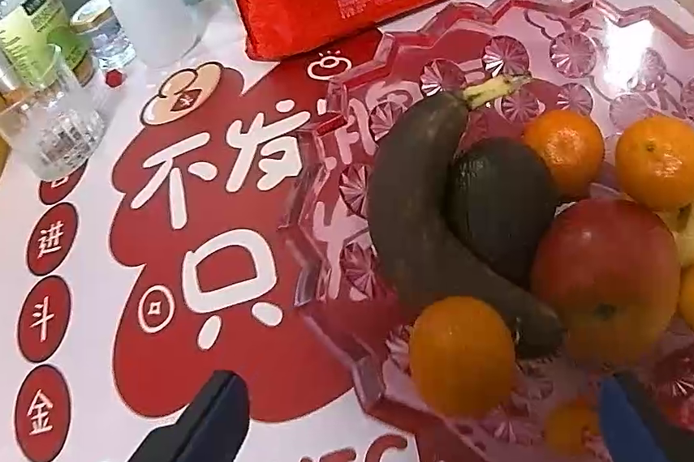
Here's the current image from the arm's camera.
Prompt: Given the location of the small orange at (661, 161), what camera-frame translation (left/right, up/down, forward/back) would bring the large orange at (463, 344) to it? Give it in centimetres.
Response: right by 8.3, up by 6.3 and forward by 3.3

Prompt: Does the large orange at (463, 344) measure under 1.6cm across? (yes/no)
Response: no

